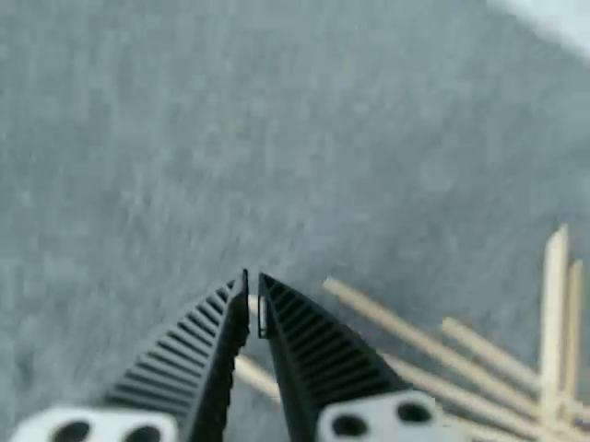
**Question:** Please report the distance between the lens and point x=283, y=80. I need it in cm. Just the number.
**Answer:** 25.4

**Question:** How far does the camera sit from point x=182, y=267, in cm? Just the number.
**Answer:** 20.7

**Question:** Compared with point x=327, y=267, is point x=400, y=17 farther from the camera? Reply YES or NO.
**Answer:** YES

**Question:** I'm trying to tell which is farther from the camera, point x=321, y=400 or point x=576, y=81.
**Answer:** point x=576, y=81

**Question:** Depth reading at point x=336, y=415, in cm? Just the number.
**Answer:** 7.3

